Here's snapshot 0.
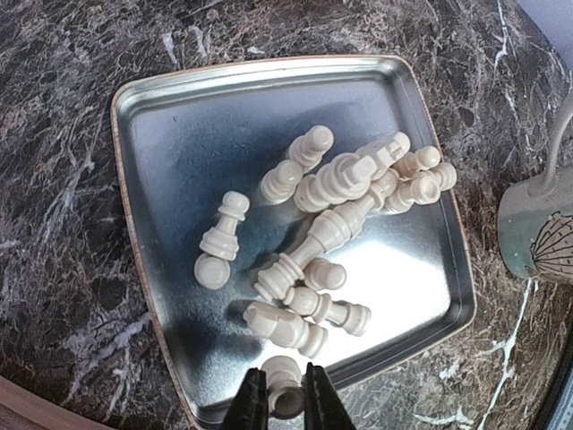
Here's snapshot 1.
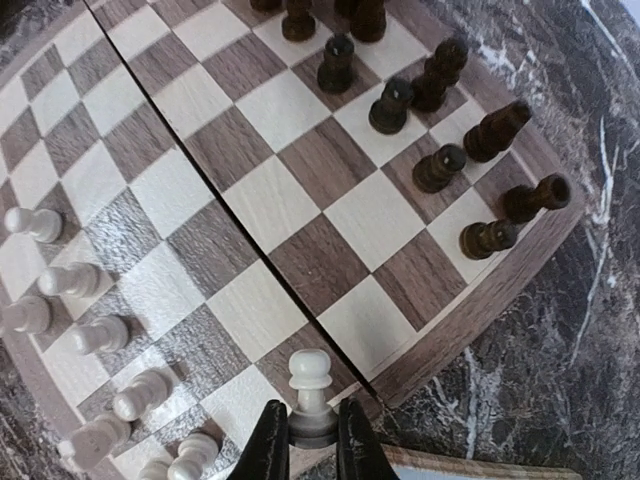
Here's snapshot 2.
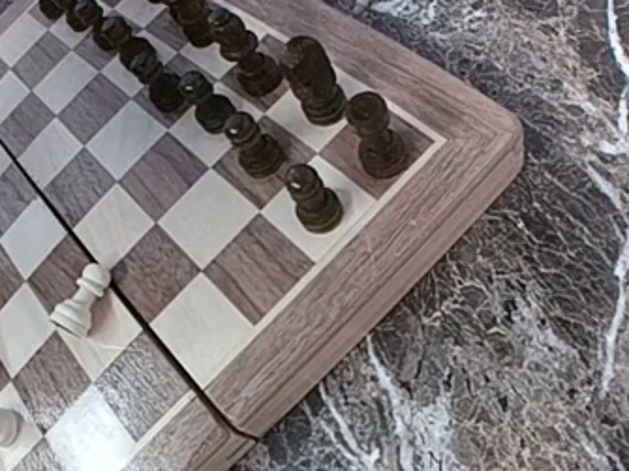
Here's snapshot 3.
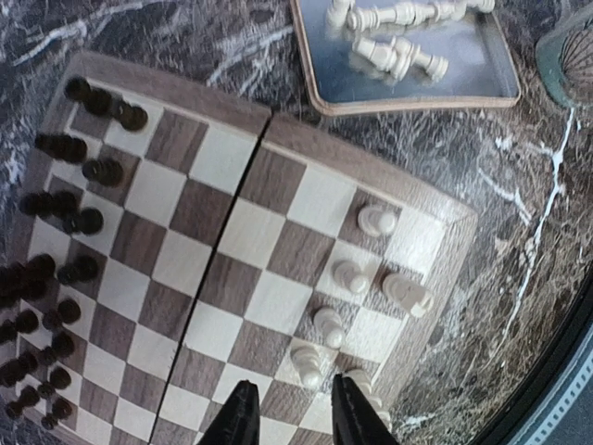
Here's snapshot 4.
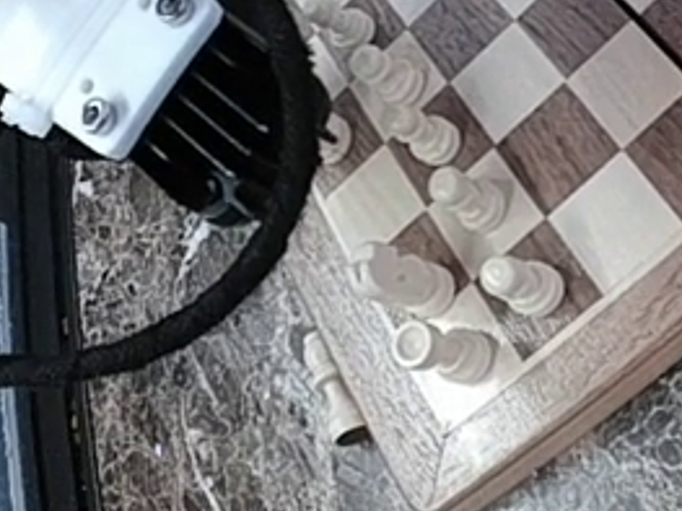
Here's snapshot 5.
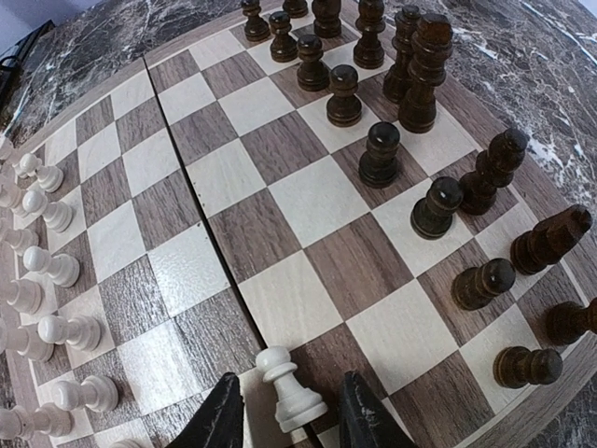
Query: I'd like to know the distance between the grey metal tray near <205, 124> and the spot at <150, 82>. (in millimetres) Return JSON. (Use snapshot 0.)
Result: {"value_mm": 35}
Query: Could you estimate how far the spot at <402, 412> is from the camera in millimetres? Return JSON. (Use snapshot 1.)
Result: {"value_mm": 151}
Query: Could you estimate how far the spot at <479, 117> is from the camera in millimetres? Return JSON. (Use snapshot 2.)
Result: {"value_mm": 221}
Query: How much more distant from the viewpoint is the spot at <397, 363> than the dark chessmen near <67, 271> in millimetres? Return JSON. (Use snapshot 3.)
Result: {"value_mm": 40}
